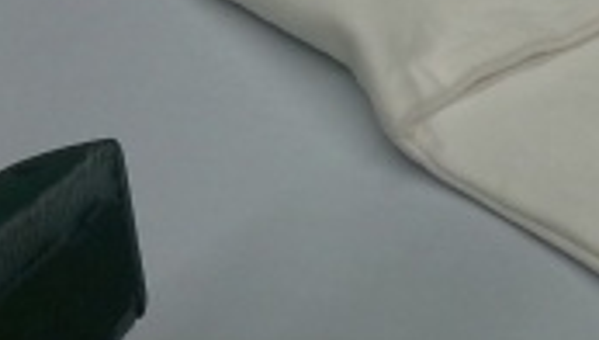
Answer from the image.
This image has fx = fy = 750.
Question: Tell me the distance between the camera and the spot at pixel (358, 192). Round it.
Answer: ~7 in

Question: The spot at pixel (115, 119) — depth? Round it.
Answer: ~8 in

Question: Please tell me whether the spot at pixel (57, 91) or the spot at pixel (282, 251) is farther from the camera.
Answer: The spot at pixel (57, 91)

Question: Camera-to-spot at pixel (437, 275) range? Round it.
Answer: ~6 in

Question: Would you say the spot at pixel (521, 19) sits under 10 in away from the camera? Reply YES or NO.
Answer: YES

Question: Looking at this photo, what's the depth of the spot at pixel (541, 109)? Round it.
Answer: ~7 in

Question: how far the spot at pixel (358, 192) from the spot at pixel (57, 91)
Round it.
Answer: ~3 in

Question: what's the real distance the spot at pixel (437, 275) to the spot at pixel (541, 109)
Round it.
Answer: ~2 in

